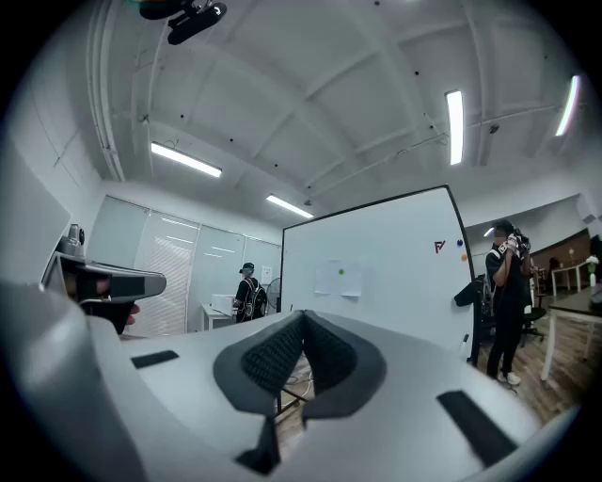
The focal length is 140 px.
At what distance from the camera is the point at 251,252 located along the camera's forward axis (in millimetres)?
3791

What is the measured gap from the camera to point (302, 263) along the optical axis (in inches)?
41.46

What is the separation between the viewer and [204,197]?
121.99 inches

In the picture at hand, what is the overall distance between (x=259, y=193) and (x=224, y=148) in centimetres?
166.1

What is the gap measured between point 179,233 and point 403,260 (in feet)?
12.355

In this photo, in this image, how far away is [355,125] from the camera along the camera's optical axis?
2171mm

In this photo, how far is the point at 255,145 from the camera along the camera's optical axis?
8.633ft

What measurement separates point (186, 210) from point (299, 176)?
9.655 ft

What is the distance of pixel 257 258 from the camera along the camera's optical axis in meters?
3.892

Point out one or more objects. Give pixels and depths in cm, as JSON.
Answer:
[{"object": "sheet", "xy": [339, 280], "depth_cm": 84.1}]

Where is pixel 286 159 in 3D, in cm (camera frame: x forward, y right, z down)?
(304.2, -38.2, -188.7)

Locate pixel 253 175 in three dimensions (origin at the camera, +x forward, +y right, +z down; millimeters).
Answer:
(3258, -1228, -1618)

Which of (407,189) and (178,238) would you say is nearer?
(178,238)

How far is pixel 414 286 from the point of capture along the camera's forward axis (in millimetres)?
581

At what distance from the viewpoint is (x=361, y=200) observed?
414.2 centimetres

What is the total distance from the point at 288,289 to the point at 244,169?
3155 millimetres

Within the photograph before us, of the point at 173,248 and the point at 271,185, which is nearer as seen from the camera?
the point at 173,248

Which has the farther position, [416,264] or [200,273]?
[200,273]
